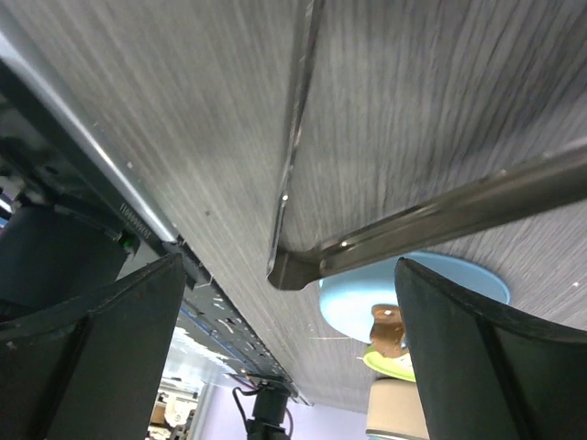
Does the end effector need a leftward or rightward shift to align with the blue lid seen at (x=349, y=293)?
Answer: right
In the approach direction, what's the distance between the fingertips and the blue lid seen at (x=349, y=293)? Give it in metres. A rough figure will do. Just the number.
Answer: 0.01
